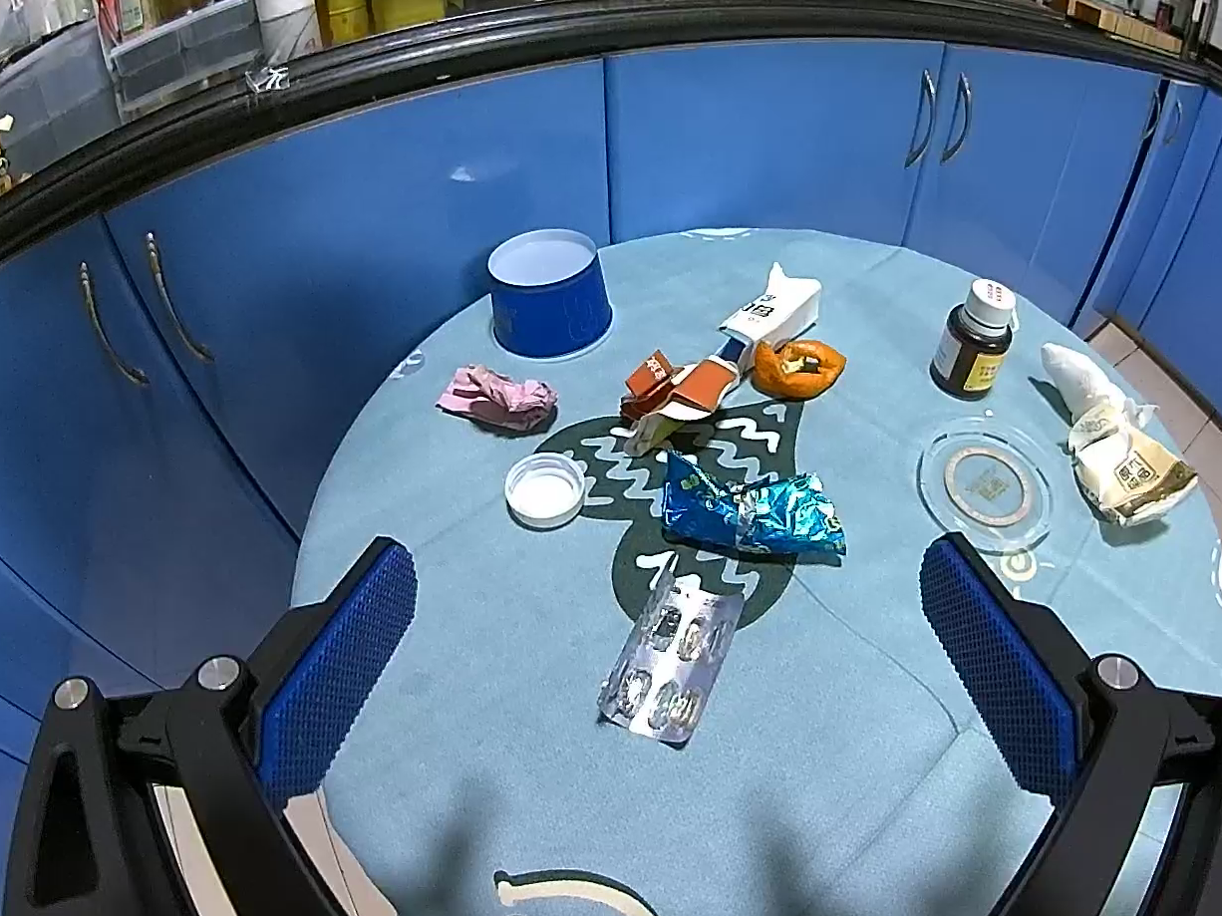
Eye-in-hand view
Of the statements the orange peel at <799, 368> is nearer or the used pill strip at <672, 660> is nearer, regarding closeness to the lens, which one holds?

the used pill strip is nearer

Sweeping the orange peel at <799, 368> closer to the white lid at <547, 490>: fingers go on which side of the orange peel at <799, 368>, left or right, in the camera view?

right

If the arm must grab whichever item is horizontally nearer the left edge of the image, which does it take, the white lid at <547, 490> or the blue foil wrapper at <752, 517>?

the white lid

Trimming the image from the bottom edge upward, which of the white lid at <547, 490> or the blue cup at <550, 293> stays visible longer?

the blue cup

